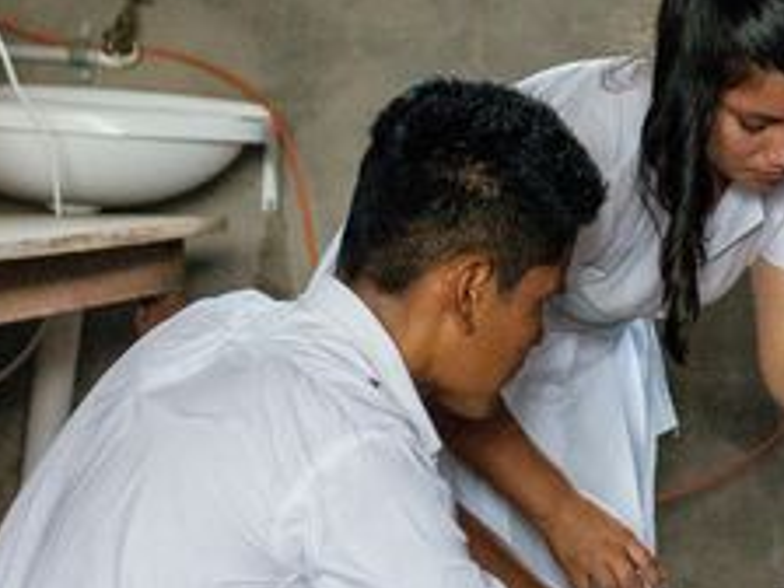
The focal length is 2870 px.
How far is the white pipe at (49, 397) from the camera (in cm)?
443.4
